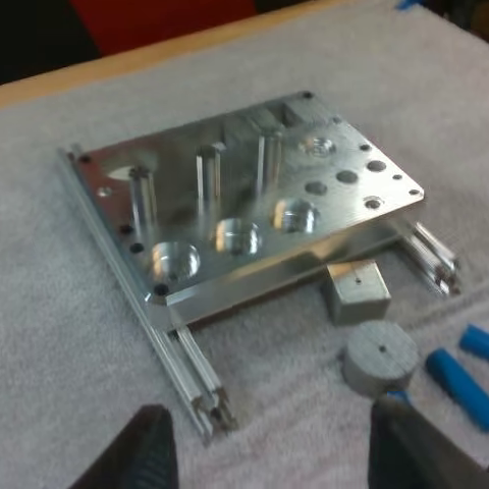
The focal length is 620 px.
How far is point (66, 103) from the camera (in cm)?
68.3
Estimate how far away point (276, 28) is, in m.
0.816
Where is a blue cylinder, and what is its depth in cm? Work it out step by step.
Location: (446, 371)
Edge pixels: (454, 400), (474, 380)
Size in the image = √((474 - 454)² + (400 - 380)²) = 28 px
Real size ≈ 1.9 cm
Depth = focal length · real size / size in the image = 620 · 1.9 / 28 = 42.1 cm
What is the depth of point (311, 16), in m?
0.840
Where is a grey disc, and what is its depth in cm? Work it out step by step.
Location: (380, 356)
Edge pixels: (364, 396), (395, 323)
Size in the image = √((395 - 364)² + (396 - 323)²) = 79 px
Real size ≈ 5.7 cm
Depth = focal length · real size / size in the image = 620 · 5.7 / 79 = 44.7 cm
